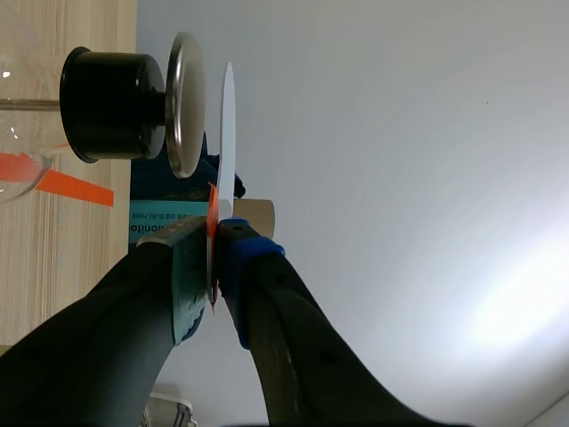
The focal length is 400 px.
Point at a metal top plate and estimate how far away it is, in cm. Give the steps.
Pixel: (182, 104)
Opposite edges: (183, 178), (187, 33)
Size in the image = sqrt((187 - 183)**2 + (178 - 33)**2) = 145 px
True size ~ 4.7 cm
Depth = focal length * true size / size in the image = 400 * 4.7 / 145 = 13.0 cm
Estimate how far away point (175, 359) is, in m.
1.831
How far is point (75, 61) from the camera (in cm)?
12.6
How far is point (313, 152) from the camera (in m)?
1.034
